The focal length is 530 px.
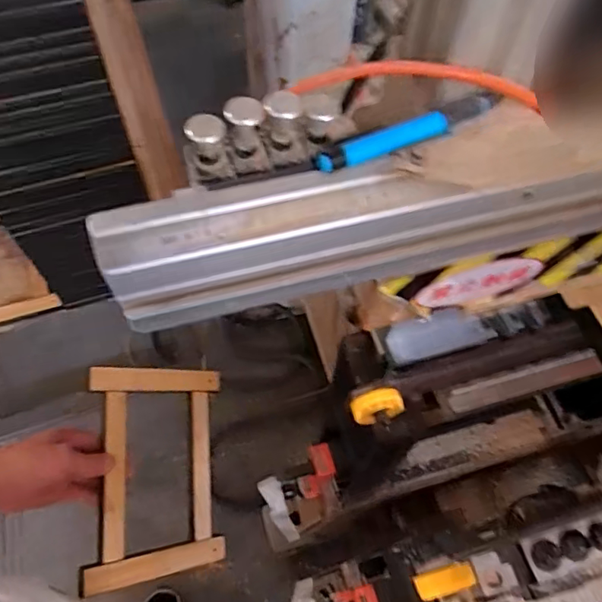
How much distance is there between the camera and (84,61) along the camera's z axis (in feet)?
1.804

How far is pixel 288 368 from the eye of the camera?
64.75 inches

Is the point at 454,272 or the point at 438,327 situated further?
the point at 438,327

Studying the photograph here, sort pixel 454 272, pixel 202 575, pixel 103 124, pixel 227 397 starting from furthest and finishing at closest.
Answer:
pixel 227 397, pixel 202 575, pixel 103 124, pixel 454 272

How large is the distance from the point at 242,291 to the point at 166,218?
72 mm

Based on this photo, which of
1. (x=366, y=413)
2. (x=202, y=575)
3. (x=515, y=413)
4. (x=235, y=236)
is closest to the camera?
(x=235, y=236)

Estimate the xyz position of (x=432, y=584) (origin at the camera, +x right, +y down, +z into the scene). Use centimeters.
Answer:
(10.7, 23.2, 43.1)

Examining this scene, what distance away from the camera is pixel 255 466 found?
1.464 meters

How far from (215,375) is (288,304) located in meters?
0.967

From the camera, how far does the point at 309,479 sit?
101.5 centimetres

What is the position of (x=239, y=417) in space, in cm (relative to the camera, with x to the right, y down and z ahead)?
(-18.6, 35.1, 158.3)

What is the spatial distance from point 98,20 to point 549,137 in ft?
1.462

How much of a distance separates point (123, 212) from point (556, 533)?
56.1cm

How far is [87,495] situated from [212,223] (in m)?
0.456

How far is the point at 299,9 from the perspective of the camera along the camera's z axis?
0.800 meters

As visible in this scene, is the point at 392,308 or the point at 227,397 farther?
the point at 227,397

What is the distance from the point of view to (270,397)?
1.604 m

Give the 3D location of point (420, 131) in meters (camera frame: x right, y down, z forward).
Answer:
(0.069, -0.098, 0.303)

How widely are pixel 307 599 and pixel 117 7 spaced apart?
954 mm

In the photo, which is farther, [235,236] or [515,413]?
[515,413]

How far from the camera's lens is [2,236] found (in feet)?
3.263

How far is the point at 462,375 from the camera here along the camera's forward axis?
1.710ft

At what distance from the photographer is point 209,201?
0.279 metres
